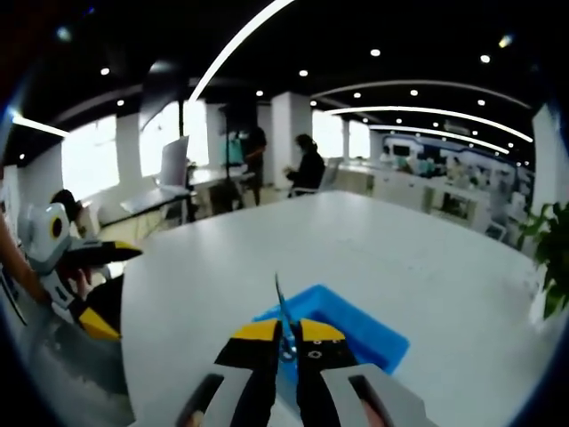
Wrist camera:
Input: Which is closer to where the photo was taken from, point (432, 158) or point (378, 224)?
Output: point (378, 224)
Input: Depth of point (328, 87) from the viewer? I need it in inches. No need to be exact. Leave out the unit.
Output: 125
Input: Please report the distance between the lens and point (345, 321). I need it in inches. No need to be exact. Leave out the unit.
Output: 10
